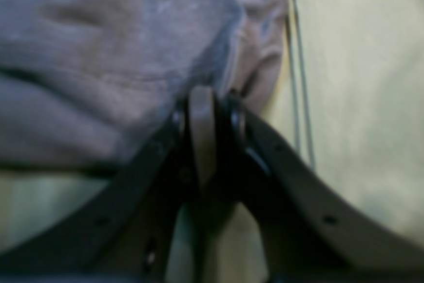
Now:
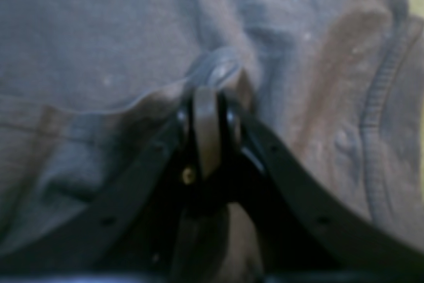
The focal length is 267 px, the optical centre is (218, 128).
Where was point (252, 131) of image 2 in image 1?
on the gripper
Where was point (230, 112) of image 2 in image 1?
on the gripper
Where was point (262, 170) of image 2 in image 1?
on the gripper
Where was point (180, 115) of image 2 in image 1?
on the gripper
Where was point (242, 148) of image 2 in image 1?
on the gripper
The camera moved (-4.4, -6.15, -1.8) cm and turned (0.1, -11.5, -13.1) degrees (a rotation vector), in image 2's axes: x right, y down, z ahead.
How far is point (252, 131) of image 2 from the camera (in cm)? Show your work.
Match in image 1: it moves with the camera, so can't triangulate
Estimated depth ≈ 9.1 cm
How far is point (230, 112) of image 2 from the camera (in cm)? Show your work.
Match in image 1: it moves with the camera, so can't triangulate
Estimated depth ≈ 10.3 cm
